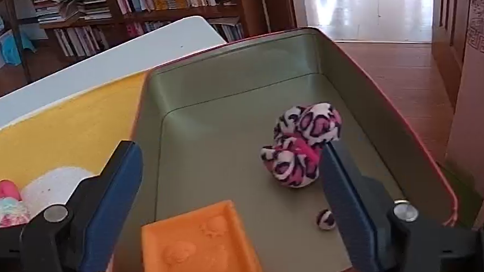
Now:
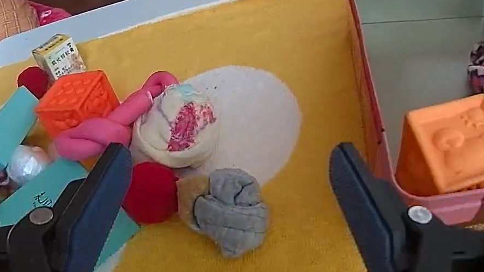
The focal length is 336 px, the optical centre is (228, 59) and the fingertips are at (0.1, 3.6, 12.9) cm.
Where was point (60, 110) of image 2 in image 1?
out of view
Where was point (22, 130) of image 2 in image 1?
out of view
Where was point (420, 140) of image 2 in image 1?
[146, 255]
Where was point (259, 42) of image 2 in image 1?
[89, 139]
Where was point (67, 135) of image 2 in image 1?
out of view
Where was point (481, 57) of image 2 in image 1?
[279, 134]
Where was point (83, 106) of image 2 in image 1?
out of view
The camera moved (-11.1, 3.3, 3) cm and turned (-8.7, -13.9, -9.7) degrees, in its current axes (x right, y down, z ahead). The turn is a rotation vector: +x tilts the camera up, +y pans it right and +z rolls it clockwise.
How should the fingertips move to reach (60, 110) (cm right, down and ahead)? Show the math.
Same point in image 1: out of view, so can't triangulate
Depth by eye ≈ 24.8 cm
Right of the camera ≈ -13.8 cm
Down from the camera ≈ 4.1 cm
From the fingertips = (right, down, depth) - fingertips = (-13.8, 4.1, 24.8) - (0.1, 3.6, 12.9) = (-13.9, 0.5, 11.9) cm
Between the fingers? no
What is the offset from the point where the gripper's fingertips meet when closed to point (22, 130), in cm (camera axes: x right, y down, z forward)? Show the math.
Same point in image 1: out of view, so can't triangulate
Depth by eye ≈ 25.1 cm
Right of the camera ≈ -18.2 cm
Down from the camera ≈ 6.3 cm
From the fingertips = (right, down, depth) - fingertips = (-18.2, 6.3, 25.1) - (0.1, 3.6, 12.9) = (-18.3, 2.7, 12.2) cm
Between the fingers? no
